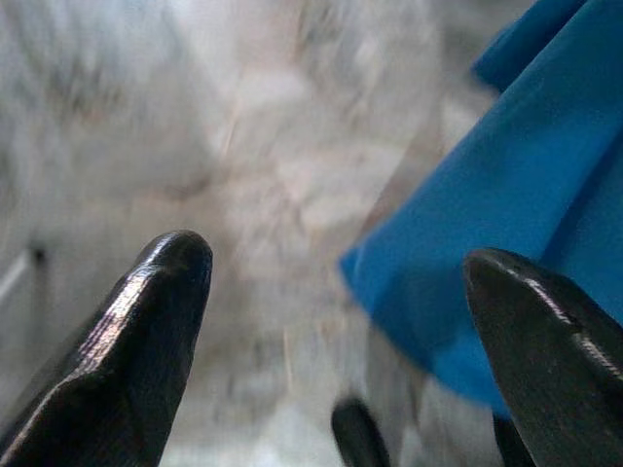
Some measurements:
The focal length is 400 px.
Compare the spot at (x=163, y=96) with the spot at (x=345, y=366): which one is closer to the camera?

the spot at (x=345, y=366)

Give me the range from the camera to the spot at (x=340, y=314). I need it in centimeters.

roughly 66.4 centimetres

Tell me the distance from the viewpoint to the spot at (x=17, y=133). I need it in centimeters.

roughly 78.4 centimetres

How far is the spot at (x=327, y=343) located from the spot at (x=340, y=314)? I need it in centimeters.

roughly 5.3 centimetres

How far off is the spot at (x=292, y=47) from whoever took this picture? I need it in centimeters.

roughly 82.1 centimetres

